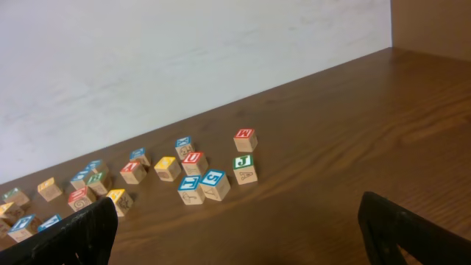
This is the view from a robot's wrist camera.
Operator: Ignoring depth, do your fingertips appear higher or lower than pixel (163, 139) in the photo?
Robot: Lower.
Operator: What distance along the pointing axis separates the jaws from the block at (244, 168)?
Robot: 21.8 cm.
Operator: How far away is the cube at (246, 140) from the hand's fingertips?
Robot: 31.7 cm.
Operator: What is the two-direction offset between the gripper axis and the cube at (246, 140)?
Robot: 2.0 cm to the right and 11.4 cm down.
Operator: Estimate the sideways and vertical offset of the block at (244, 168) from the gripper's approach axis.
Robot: 1.5 cm to the right and 12.0 cm down.
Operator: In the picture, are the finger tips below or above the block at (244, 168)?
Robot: Below.
